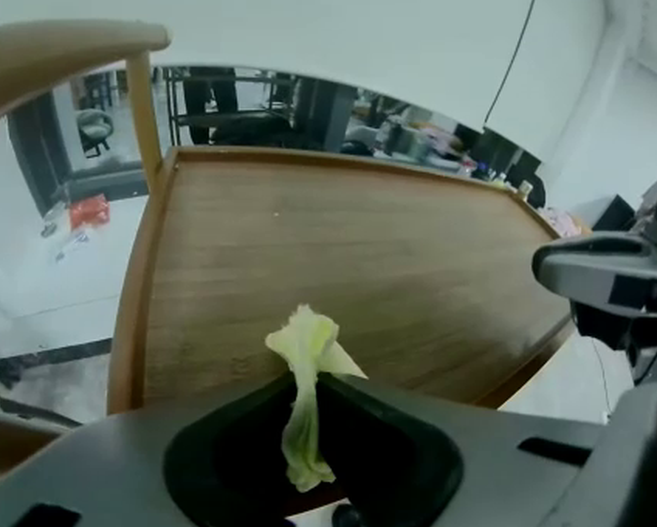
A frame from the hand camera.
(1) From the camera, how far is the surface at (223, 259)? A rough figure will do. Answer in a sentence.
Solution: Along the camera's viewing axis, the surface at (223, 259) is 150 mm out.
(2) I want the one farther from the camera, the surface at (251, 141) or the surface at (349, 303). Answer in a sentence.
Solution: Of the surface at (251, 141) and the surface at (349, 303), the camera is farther from the surface at (251, 141).
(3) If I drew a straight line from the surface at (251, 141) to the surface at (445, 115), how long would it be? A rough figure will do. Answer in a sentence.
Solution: The surface at (445, 115) lies at a distance from the surface at (251, 141) of about 759 mm.
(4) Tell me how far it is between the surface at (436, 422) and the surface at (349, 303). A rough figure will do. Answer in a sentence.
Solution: The Euclidean distance from the surface at (436, 422) to the surface at (349, 303) measures 105 mm.
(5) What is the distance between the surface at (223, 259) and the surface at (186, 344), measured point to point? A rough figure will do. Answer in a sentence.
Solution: The Euclidean distance from the surface at (223, 259) to the surface at (186, 344) measures 63 mm.
